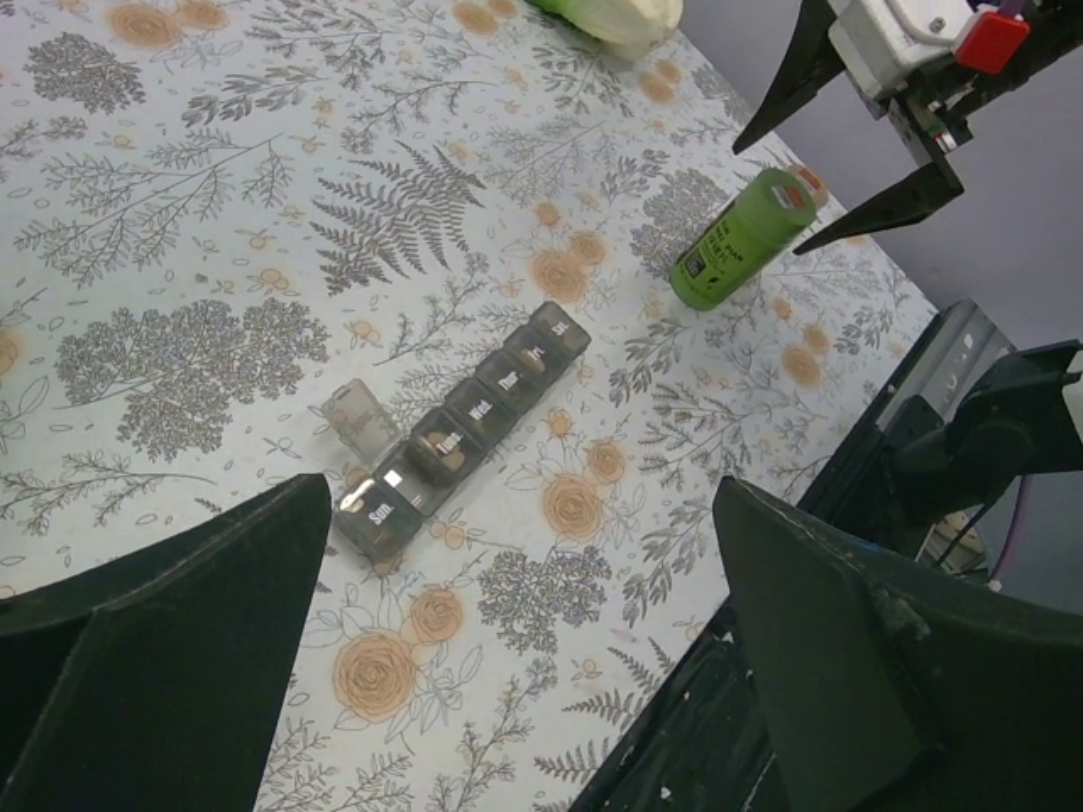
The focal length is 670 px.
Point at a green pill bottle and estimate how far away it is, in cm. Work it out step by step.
Position in the image: (762, 220)
Edges: (683, 300), (800, 183)
Apparent size = sqrt((800 - 683)**2 + (300 - 183)**2) = 165 px
Physical size ~ 11.5 cm
Distance from the camera = focal length * physical size / apparent size = 670 * 11.5 / 165 = 46.7 cm
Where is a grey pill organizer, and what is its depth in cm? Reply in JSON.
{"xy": [381, 515], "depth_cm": 32.7}
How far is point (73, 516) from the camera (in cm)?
29.4
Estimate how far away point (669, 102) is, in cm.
62.9
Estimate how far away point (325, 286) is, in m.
0.395
